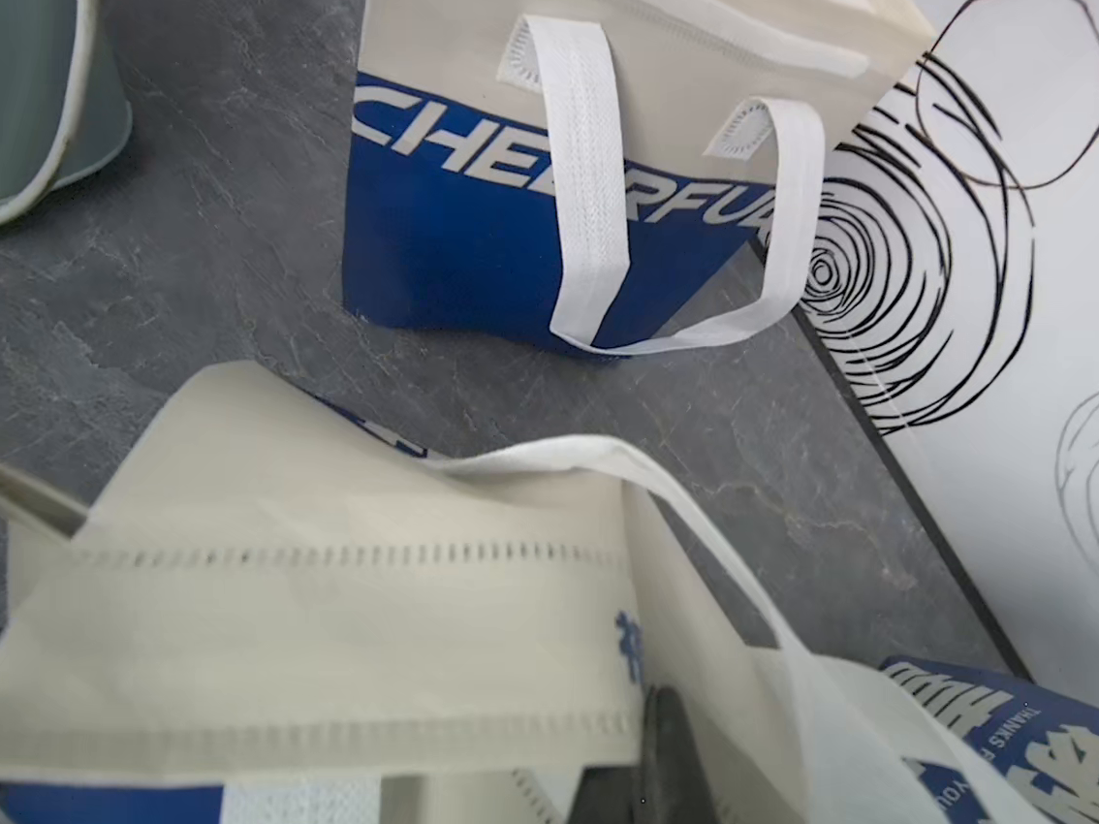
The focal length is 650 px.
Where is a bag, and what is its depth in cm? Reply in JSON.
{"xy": [612, 93], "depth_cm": 21.2}
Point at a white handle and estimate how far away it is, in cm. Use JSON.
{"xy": [573, 45], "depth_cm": 20.7}
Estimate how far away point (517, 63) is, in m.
0.225
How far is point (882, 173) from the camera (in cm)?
50.4
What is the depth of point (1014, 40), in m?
0.412
